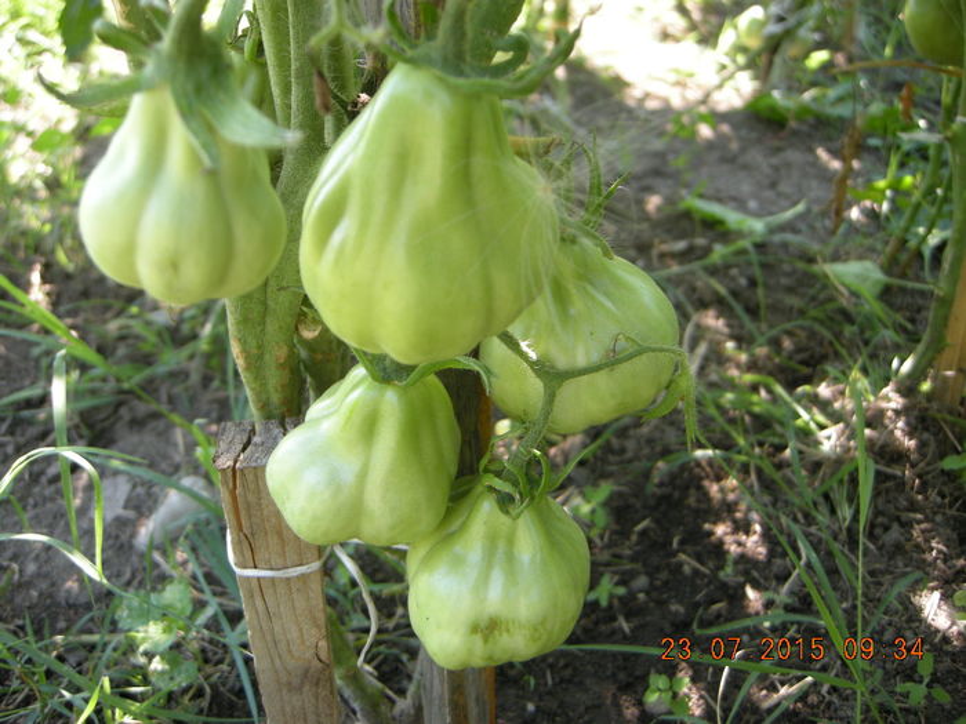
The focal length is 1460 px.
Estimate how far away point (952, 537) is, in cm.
82.5
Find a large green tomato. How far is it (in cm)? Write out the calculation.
Location: (424, 224)
Edge pixels: (405, 362), (446, 80)
Apparent span = sqrt((446 - 405)**2 + (362 - 80)**2) = 285 px
Physical span ~ 8.7 cm
Distance from the camera = focal length * physical span / apparent span = 1460 * 8.7 / 285 = 44.6 cm
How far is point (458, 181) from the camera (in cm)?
44.1
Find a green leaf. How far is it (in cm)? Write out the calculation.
Location: (738, 217)
Edge pixels: (681, 206), (803, 213)
Apparent span = sqrt((803 - 681)**2 + (213 - 206)**2) = 122 px
Physical span ~ 9.9 cm
Distance from the camera = focal length * physical span / apparent span = 1460 * 9.9 / 122 = 118.5 cm
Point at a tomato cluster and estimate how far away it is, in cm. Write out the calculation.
Location: (416, 304)
Edge pixels: (167, 88), (585, 593)
Apparent span = sqrt((585 - 167)**2 + (593 - 88)**2) = 656 px
Physical span ~ 20.4 cm
Distance from the camera = focal length * physical span / apparent span = 1460 * 20.4 / 656 = 45.4 cm
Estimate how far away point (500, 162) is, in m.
0.449
